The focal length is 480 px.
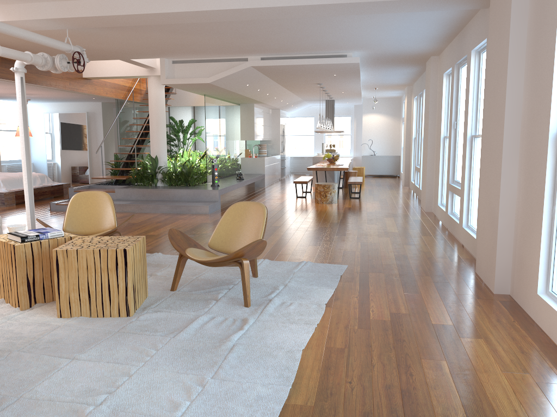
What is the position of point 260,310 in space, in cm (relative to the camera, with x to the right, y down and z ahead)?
(-13, 78, 365)

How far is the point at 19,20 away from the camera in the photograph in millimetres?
5380

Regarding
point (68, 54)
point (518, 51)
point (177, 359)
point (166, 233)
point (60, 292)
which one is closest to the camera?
point (177, 359)

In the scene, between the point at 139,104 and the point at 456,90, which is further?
the point at 139,104

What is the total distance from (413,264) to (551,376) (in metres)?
2.40

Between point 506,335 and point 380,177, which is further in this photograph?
point 380,177

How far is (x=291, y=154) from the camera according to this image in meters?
18.3

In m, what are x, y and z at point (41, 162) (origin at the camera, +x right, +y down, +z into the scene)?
(-6.80, -1.32, 13.86)

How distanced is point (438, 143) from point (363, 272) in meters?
4.19

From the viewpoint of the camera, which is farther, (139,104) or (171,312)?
(139,104)

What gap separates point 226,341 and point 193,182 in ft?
23.0

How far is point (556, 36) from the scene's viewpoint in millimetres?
3169

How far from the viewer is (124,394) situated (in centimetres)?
247

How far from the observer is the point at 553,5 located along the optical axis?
323 cm

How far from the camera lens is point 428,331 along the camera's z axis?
10.8ft

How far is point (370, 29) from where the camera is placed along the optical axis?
6247mm

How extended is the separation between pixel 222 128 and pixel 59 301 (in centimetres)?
843

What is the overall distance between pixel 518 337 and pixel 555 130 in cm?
141

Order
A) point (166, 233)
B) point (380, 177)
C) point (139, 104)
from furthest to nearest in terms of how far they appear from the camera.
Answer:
1. point (380, 177)
2. point (139, 104)
3. point (166, 233)

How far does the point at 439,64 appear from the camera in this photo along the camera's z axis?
8.15 meters

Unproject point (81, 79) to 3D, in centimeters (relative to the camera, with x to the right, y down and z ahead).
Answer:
(-399, -264, 980)

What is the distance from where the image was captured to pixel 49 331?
3.28 metres

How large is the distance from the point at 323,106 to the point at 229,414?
640 inches
